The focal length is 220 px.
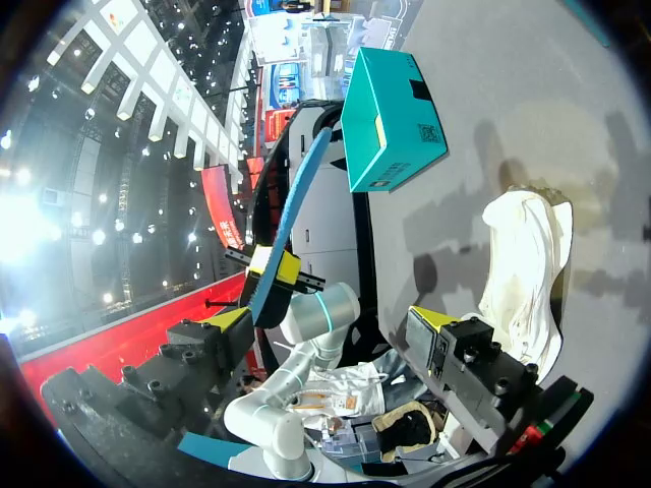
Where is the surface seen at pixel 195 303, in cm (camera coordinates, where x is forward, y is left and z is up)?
(483.4, 365.2, -188.3)

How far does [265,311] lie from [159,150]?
620.8 cm

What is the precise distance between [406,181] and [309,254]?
2170 mm

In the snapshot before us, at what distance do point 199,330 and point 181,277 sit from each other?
20.269ft

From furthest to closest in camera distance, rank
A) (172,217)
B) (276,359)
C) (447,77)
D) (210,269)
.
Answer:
(210,269), (172,217), (276,359), (447,77)

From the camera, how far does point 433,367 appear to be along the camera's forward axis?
0.074m

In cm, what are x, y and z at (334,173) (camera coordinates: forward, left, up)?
(275.0, -5.1, 79.8)

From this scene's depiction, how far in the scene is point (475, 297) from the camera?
0.323 metres

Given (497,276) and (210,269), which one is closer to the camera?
(497,276)

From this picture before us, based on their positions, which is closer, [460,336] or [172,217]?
[460,336]

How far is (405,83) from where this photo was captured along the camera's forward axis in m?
0.368

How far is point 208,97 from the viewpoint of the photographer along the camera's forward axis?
5416mm

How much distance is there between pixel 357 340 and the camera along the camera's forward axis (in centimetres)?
256.5

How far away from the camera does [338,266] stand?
8.888 ft

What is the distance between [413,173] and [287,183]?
2.415 m

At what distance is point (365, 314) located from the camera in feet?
8.680

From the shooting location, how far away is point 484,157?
0.271 meters
